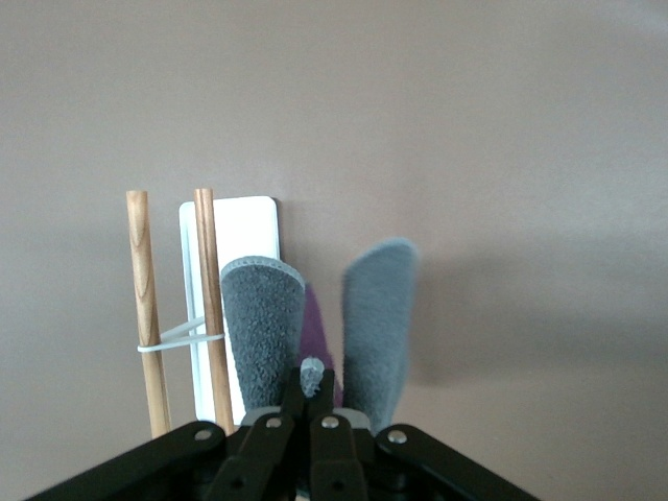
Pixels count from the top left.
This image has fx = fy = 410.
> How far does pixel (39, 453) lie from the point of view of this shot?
19.2 in.
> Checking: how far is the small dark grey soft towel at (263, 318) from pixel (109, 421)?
15.7 in.
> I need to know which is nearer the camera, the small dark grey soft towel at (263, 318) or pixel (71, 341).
The small dark grey soft towel at (263, 318).
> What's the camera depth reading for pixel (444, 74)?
14.8 in.
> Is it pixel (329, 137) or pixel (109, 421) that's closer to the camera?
Pixel (329, 137).
